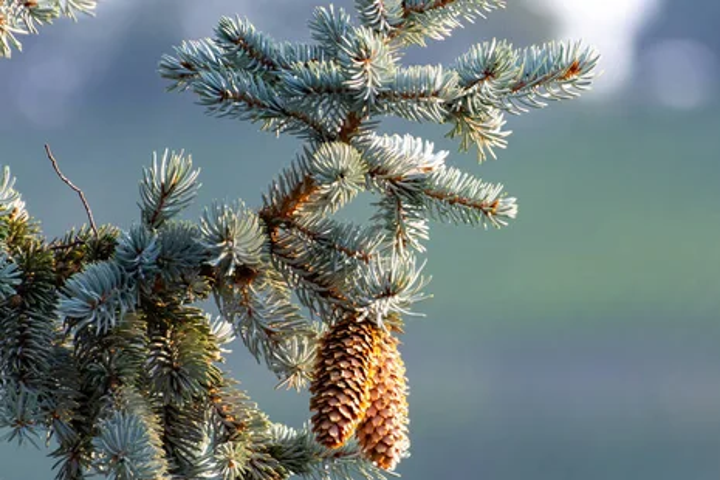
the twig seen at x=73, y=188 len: 6.2 centimeters.
